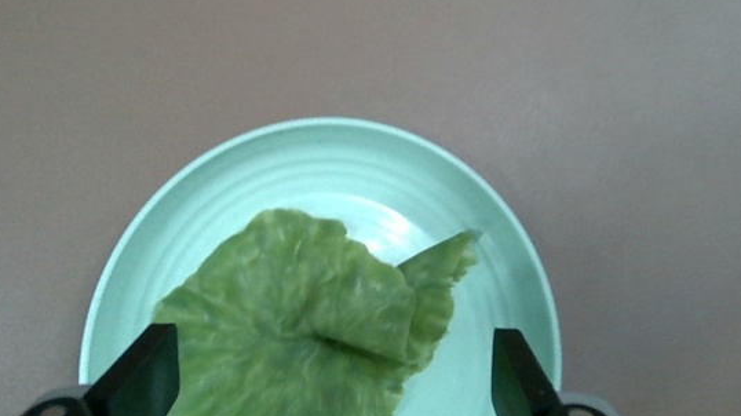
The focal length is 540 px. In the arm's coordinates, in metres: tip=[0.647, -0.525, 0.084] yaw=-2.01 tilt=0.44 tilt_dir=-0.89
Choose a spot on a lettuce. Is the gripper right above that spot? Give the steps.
Lettuce: pixel (310, 354)
Going straight down, the gripper lands at: (313, 344)
Error right in the picture: about -0.001 m
Error up in the picture: about -0.005 m
Picture right, in the arm's axes = (cos(yaw), sin(yaw)) = (cos(-2.01), sin(-2.01)) = (-0.425, -0.905)
Picture up, in the arm's axes = (-sin(yaw), cos(yaw)) = (0.905, -0.425)
Move = error right * picture right + error up * picture up = -0.001 * (-0.425, -0.905) + (-0.005) * (0.905, -0.425) = (-0.004, 0.003) m
Goal = tip + move = (0.647, -0.525) + (-0.004, 0.003) = (0.643, -0.522) m
Length of the move = sqrt((-0.004)^2 + 0.003^2) = 0.005 m
Lined up (within 0.02 m)? 0.005 < 0.02, so yes
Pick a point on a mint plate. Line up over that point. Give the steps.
Mint plate: pixel (325, 134)
Going straight down, the gripper lands at: (313, 344)
Error right in the picture: about 0.004 m
Error up in the picture: about 0.096 m
Picture right, in the arm's axes = (cos(yaw), sin(yaw)) = (cos(-2.01), sin(-2.01)) = (-0.425, -0.905)
Picture up, in the arm's axes = (-sin(yaw), cos(yaw)) = (0.905, -0.425)
Move = error right * picture right + error up * picture up = 0.004 * (-0.425, -0.905) + 0.096 * (0.905, -0.425) = (0.085, -0.044) m
Goal = tip + move = (0.647, -0.525) + (0.085, -0.044) = (0.732, -0.569) m
Length of the move = sqrt(0.085^2 + (-0.044)^2) = 0.096 m
Lined up before moving (within 0.02 m)? 0.096 >= 0.02, so no
